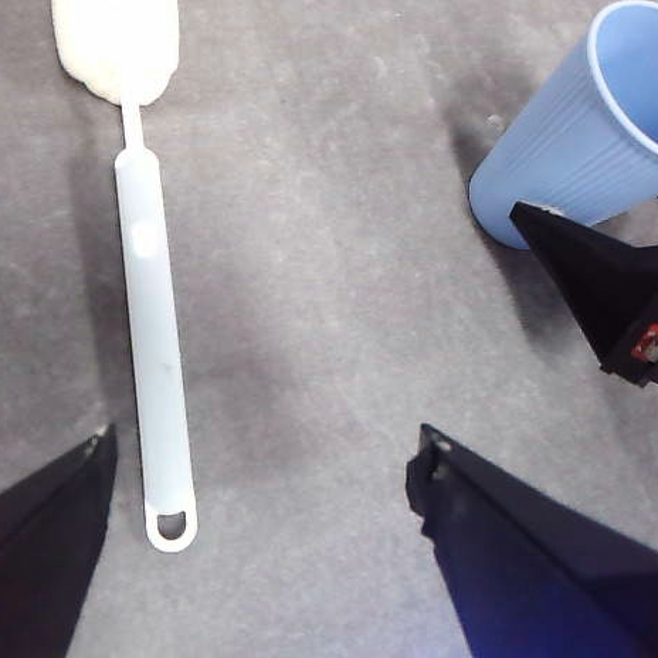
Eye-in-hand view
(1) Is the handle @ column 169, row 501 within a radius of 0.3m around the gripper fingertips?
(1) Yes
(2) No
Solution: (1) Yes
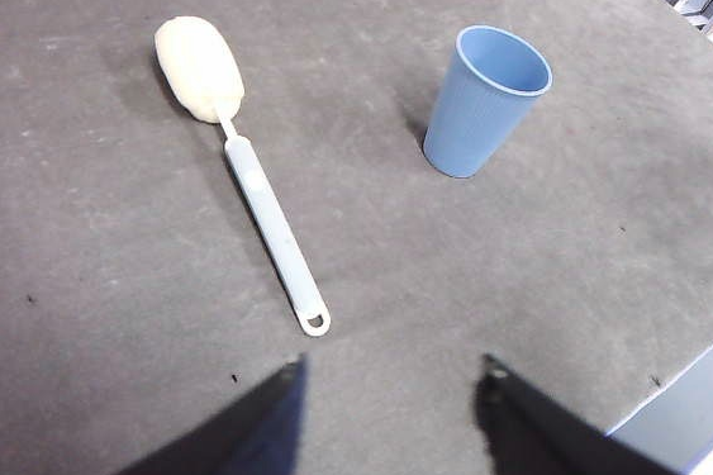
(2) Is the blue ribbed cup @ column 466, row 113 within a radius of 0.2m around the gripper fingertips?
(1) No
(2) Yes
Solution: (1) No
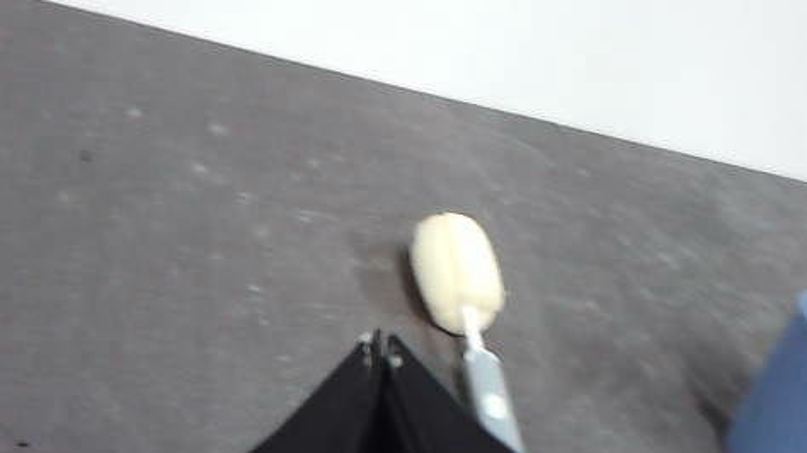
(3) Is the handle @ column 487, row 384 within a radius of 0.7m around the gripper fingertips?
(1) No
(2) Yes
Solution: (2) Yes
